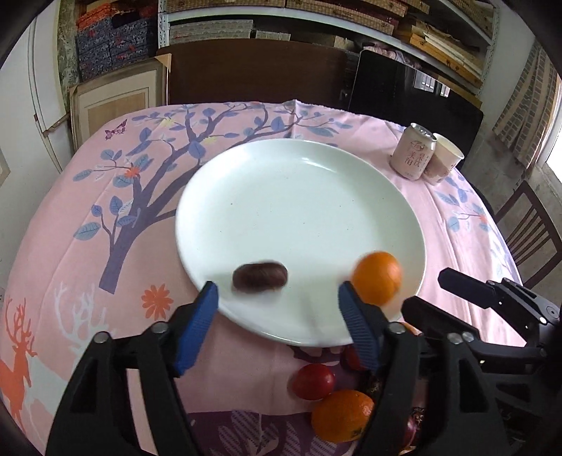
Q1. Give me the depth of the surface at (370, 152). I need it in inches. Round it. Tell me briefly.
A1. Close to 14 inches.

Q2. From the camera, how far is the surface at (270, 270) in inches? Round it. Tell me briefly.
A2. 6 inches, roughly.

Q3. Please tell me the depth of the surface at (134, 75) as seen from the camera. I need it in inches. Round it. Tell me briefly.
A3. Maybe 25 inches.

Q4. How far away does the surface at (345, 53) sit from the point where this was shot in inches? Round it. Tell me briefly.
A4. 28 inches from the camera.

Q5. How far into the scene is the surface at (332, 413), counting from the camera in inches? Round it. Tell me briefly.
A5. Looks like 4 inches.

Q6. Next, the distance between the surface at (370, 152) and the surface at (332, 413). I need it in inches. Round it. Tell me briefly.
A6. 15 inches

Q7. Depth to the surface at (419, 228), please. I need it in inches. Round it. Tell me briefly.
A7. 8 inches.

